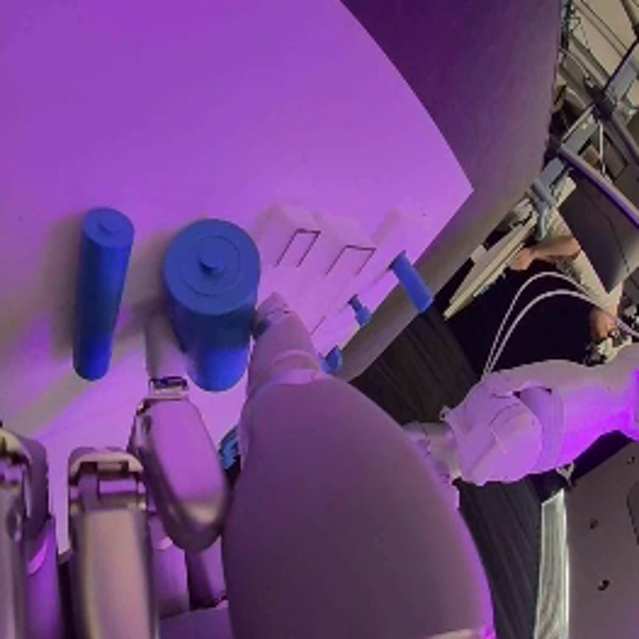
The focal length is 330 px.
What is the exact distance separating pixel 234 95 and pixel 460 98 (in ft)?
0.55

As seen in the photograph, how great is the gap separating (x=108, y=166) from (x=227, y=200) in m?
0.05

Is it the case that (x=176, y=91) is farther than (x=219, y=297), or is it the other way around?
(x=219, y=297)

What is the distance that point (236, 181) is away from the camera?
115 mm

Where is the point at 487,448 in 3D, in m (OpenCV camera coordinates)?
(0.206, 0.111, 0.360)

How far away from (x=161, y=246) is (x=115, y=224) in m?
0.03

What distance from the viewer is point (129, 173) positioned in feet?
0.27

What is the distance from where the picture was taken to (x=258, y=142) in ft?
0.36

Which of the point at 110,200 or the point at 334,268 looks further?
the point at 334,268

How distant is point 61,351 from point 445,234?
41.8 centimetres

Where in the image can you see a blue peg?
[103,292]

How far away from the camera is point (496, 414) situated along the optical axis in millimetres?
372

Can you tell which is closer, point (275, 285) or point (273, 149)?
point (273, 149)

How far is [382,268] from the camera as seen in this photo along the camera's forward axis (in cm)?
28.4

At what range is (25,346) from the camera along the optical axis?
81 mm

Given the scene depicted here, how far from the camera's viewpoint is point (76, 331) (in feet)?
0.28

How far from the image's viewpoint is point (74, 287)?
0.09 meters

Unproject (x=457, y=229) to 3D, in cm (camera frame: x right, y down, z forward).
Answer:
(19.0, -10.2, 43.8)
